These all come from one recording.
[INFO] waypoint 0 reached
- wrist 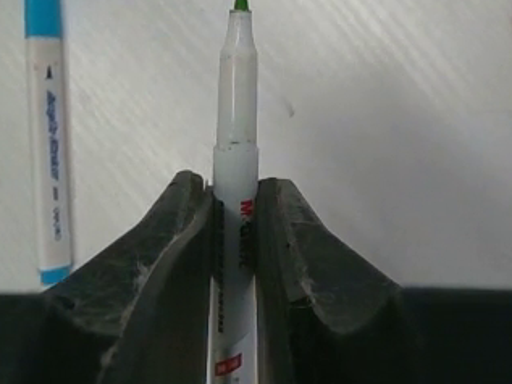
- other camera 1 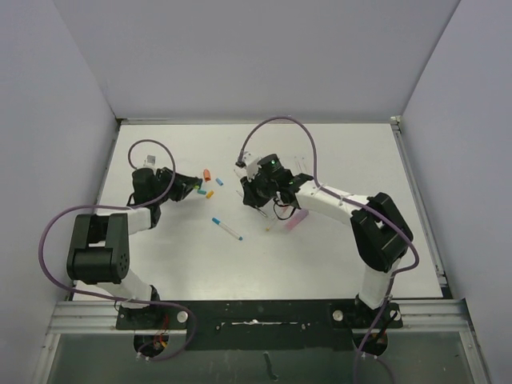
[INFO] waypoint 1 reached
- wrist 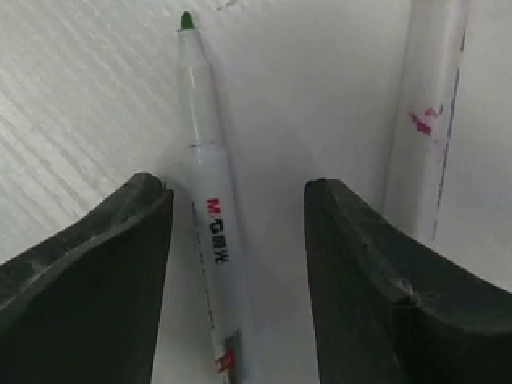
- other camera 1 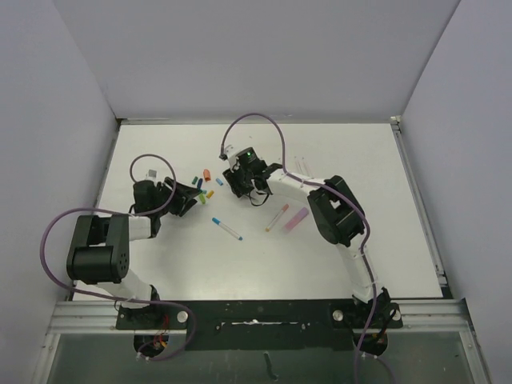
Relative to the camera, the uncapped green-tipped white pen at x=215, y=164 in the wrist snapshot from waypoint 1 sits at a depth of 15.2 cm.
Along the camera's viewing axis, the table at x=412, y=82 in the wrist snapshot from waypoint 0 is 21.4 cm out.
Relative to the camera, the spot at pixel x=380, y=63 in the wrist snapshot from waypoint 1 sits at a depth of 15.1 cm.
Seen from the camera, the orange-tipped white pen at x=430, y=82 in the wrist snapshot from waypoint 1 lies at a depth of 14.3 cm.
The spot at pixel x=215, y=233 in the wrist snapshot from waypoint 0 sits 13.9 cm from the camera.
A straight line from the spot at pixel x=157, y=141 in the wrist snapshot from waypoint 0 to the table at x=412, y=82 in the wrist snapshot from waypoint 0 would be 9.3 cm long.
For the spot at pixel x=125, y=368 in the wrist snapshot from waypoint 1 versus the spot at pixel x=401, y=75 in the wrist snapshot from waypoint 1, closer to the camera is the spot at pixel x=125, y=368 in the wrist snapshot from waypoint 1.
